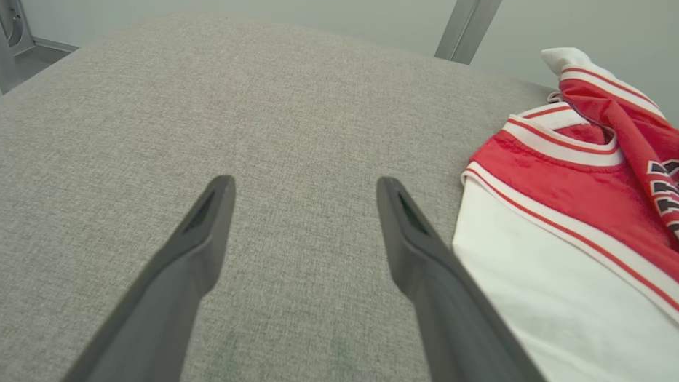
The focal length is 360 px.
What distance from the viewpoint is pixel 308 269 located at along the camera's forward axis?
177 millimetres

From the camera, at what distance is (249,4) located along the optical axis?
68.3 cm

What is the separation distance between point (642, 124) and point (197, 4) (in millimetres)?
744

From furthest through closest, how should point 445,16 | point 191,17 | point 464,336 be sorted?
point 445,16 → point 191,17 → point 464,336

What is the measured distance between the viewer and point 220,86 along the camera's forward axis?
0.879ft

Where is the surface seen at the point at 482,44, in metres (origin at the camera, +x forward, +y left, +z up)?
(0.698, -0.272, 0.283)

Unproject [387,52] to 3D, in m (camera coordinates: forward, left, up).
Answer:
(0.396, -0.053, 0.156)

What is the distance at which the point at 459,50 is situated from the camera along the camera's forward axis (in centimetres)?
71.2

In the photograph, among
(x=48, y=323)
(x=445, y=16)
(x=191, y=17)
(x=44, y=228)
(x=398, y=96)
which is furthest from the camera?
(x=445, y=16)

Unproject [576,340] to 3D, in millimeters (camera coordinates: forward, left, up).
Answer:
(183, -111, -70)

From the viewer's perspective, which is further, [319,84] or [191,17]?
[191,17]

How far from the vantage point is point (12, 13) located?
0.71m

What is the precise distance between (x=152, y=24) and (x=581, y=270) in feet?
1.39

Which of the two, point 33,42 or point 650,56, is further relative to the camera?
point 33,42

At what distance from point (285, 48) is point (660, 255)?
31.7 centimetres

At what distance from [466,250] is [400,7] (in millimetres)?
600

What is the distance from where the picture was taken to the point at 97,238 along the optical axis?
0.16m

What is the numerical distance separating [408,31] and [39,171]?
2.193ft

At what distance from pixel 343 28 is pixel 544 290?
25.01 inches

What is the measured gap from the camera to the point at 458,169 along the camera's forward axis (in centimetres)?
25.2

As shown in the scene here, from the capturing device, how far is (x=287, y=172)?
0.22m

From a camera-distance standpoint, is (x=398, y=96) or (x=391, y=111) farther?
(x=398, y=96)

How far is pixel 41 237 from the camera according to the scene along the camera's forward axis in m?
0.16
